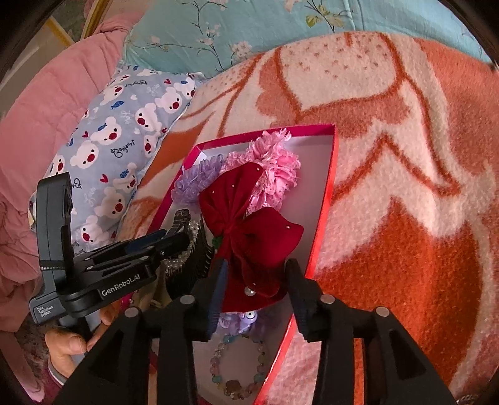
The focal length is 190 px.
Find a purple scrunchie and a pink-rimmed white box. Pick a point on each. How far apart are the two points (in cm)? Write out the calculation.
Purple scrunchie: pixel (195, 181), depth ≈ 22.3 cm
Pink-rimmed white box: pixel (321, 224), depth ≈ 13.3 cm
Offset across the image ≈ 12.8 cm
Depth offset = 22.3 - 13.3 = 9.0 cm
Total distance = √(offset across the image² + depth offset²) = √(12.8² + 9.0²) = 15.6 cm
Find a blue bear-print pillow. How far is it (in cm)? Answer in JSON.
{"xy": [125, 131], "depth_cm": 32.1}
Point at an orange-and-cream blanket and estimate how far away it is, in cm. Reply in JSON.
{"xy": [405, 187], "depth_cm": 13.6}
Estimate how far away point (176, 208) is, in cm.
25.5
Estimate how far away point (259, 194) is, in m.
0.15
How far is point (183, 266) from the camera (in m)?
0.19
